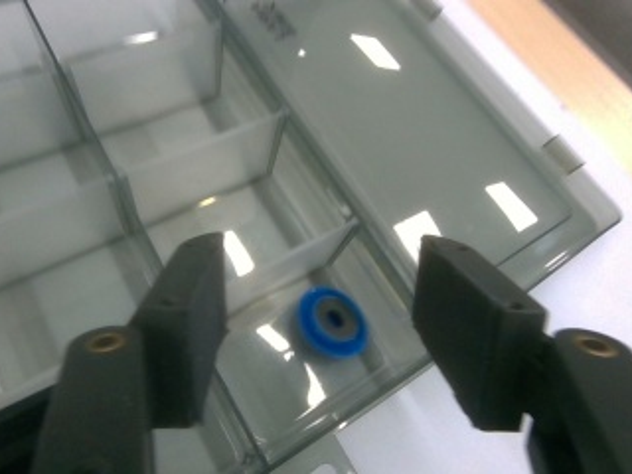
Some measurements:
Q1. What's nearer the camera in this picture, pixel (320, 376) or the open lid near (417, 129)? Answer in JSON.
A1. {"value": "pixel (320, 376)"}

Q2. So how far away from us is pixel (510, 103) in this picture in mm? Answer in JSON.
A2. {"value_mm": 240}

Q3. So how far away from us is pixel (316, 275) in this picture in mm? Answer in JSON.
A3. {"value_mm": 174}

Q4. What distance separates the open lid near (417, 129) from pixel (316, 275) in mm? Answer in JSON.
A4. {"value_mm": 100}

Q5. Give me the depth of pixel (162, 58). Answer in mm. Answer in JSON.
A5. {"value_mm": 163}

Q6. Could you check which is nearer to the camera, pixel (544, 380) or pixel (313, 245)? Answer in JSON.
A6. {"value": "pixel (544, 380)"}

Q7. In three-dimensional space, how far apart are pixel (313, 245) and pixel (544, 380) in mm? Answer in JSON.
A7. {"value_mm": 78}

